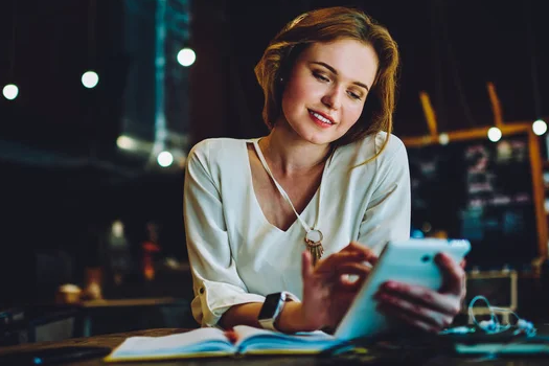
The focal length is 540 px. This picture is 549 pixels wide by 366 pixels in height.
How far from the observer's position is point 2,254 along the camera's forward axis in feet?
12.3

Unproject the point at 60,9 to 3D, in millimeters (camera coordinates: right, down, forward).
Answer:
(-2399, -1937, 6010)

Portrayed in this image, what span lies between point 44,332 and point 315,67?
4.63 ft

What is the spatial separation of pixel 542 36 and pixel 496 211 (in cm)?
204

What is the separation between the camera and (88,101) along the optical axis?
586cm

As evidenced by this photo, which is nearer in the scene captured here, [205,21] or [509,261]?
[509,261]

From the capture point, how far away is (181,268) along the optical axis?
4.68 m

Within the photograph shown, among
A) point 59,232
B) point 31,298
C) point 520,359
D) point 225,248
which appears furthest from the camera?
point 59,232

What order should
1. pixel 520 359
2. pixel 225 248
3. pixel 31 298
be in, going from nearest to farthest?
pixel 520 359
pixel 225 248
pixel 31 298

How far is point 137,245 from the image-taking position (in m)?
9.05

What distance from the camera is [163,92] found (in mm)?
8056

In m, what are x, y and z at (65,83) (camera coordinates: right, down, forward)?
(-2.42, -1.15, 6.21)

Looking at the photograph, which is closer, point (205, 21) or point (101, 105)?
point (101, 105)

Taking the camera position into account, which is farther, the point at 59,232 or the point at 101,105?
the point at 59,232

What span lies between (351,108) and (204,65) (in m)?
6.73

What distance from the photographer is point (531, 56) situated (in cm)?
627

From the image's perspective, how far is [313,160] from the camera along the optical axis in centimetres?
156

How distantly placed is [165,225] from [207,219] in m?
7.57

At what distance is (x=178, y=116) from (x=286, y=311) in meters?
7.51

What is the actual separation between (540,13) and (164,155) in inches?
173

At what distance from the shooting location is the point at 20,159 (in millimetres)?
5962

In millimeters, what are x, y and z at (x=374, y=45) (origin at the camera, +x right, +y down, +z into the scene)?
(280, -384, 1524)

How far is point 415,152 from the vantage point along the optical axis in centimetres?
670
